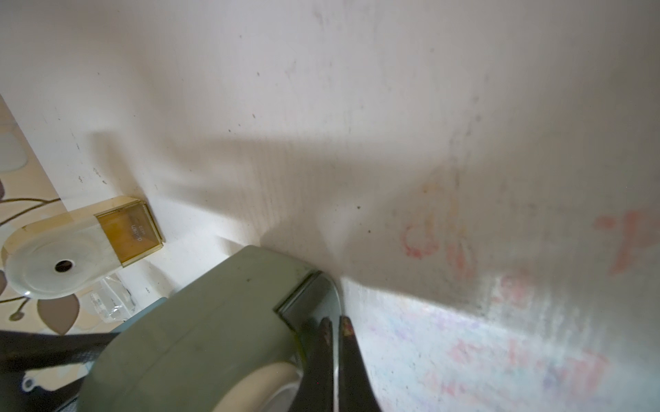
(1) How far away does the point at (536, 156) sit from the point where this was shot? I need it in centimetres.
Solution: 6.2 cm
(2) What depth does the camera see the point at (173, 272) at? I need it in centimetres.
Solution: 23.0 cm
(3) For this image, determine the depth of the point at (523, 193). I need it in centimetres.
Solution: 6.7 cm
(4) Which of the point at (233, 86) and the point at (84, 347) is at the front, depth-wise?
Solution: The point at (233, 86)
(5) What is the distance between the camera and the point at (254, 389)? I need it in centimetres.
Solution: 7.1 cm
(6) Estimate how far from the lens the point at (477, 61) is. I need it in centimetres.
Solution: 6.1 cm
